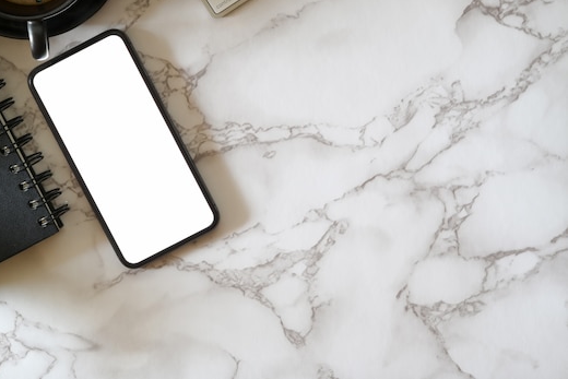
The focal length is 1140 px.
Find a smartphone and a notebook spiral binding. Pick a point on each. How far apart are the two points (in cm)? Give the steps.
Smartphone: pixel (122, 147), depth ≈ 75.5 cm
Notebook spiral binding: pixel (8, 130), depth ≈ 75.3 cm
Gap across the image ≈ 7.6 cm
Depth gap = 75.5 - 75.3 = 0.2 cm
Distance = sqrt(gap across the image^2 + depth gap^2) = sqrt(7.6^2 + 0.2^2) = 7.6 cm
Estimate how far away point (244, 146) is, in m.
0.761
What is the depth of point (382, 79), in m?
0.754
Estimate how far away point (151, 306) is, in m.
0.765
